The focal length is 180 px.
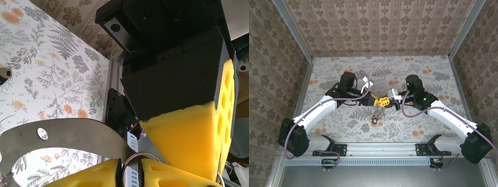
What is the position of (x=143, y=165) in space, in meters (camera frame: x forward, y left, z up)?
(0.079, -0.008, -0.032)

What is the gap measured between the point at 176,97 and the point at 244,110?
4.484 metres

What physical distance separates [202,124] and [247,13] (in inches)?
3.17

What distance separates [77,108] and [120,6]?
1.217ft

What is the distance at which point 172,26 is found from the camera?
103 mm

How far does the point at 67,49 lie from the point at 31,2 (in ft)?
0.593

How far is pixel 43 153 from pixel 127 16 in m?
0.304

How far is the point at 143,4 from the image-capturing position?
9.5cm

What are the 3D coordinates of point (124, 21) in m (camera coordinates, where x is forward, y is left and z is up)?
(0.111, 0.000, 0.043)

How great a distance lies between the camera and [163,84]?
9.1 centimetres

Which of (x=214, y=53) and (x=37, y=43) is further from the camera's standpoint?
(x=37, y=43)

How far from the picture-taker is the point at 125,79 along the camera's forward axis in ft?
0.359

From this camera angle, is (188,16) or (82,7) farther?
(82,7)

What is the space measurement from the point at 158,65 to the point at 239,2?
5.9cm

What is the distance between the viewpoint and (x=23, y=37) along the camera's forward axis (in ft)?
1.499

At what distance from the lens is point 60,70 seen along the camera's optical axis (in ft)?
1.581

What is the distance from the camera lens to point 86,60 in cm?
58.9

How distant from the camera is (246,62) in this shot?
2.701 feet

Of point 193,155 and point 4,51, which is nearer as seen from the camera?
point 193,155

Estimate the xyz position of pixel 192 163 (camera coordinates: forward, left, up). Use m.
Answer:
(0.081, -0.031, -0.032)

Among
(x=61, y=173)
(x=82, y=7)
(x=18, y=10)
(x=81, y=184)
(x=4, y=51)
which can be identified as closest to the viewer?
(x=81, y=184)

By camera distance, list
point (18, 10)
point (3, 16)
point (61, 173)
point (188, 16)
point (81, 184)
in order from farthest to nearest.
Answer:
point (18, 10), point (3, 16), point (61, 173), point (188, 16), point (81, 184)

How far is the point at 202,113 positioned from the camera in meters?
0.074
